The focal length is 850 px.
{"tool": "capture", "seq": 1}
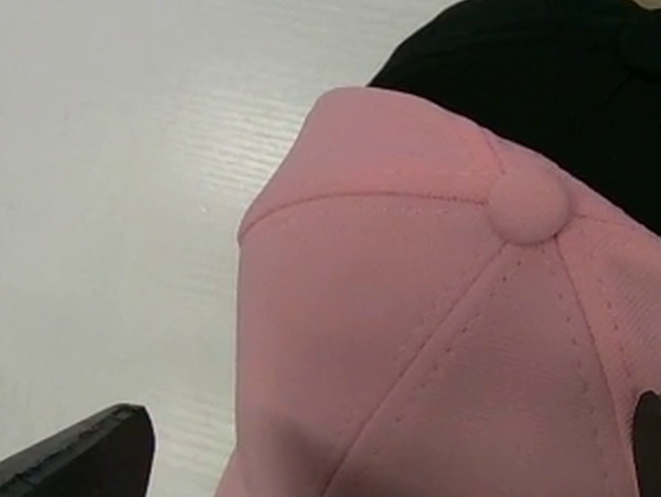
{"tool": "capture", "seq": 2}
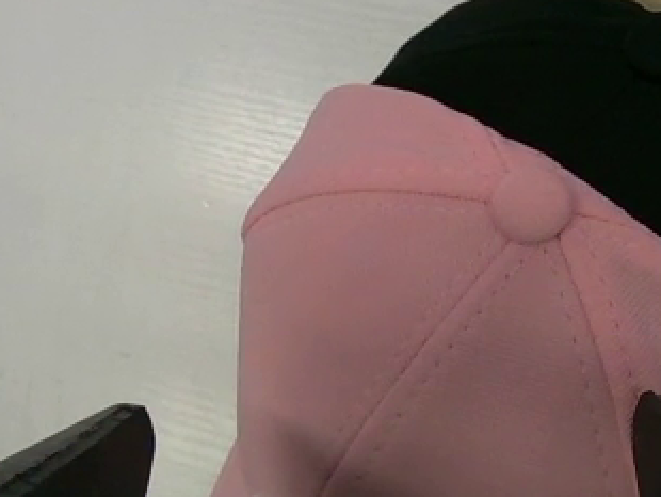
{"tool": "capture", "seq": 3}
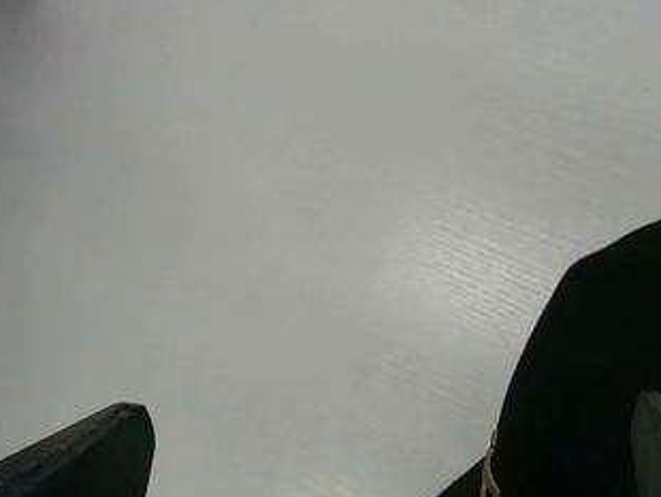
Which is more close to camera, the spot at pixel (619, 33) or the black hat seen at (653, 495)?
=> black hat seen at (653, 495)
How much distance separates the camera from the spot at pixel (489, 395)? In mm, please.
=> 390
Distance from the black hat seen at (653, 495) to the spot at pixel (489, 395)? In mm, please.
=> 262
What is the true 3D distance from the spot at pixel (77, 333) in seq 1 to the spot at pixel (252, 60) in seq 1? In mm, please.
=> 136
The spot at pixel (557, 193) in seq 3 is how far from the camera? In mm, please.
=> 396
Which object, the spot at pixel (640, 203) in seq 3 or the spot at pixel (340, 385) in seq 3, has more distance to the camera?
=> spot at pixel (340, 385) in seq 3
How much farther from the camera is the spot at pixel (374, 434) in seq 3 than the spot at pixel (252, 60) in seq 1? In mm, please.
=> 79
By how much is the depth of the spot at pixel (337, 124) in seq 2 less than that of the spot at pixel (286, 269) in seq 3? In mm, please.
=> 284
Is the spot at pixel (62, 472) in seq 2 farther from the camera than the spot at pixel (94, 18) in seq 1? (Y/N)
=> N
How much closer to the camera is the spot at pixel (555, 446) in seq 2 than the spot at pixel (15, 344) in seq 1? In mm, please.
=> 221
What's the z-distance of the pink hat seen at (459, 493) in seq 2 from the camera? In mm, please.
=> 162
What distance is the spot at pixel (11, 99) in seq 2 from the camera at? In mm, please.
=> 383
